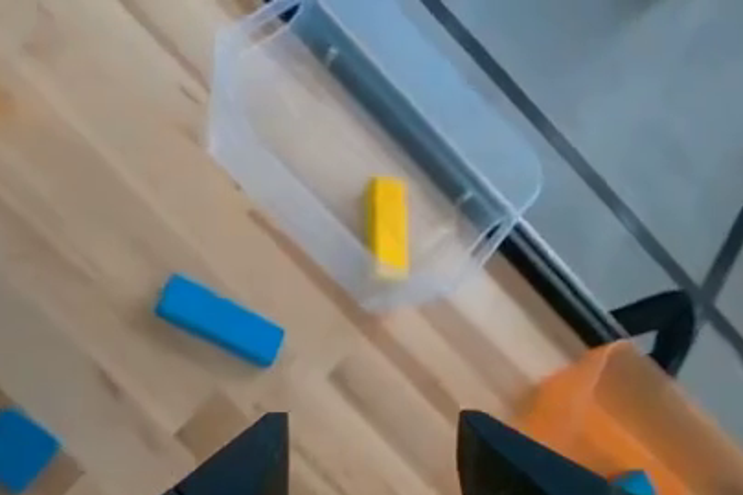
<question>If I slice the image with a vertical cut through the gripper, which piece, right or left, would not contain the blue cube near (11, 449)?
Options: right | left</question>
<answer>right</answer>
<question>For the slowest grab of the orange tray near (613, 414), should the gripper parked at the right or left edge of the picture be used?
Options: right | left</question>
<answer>left</answer>
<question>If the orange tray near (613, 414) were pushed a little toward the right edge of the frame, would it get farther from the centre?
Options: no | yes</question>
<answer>yes</answer>
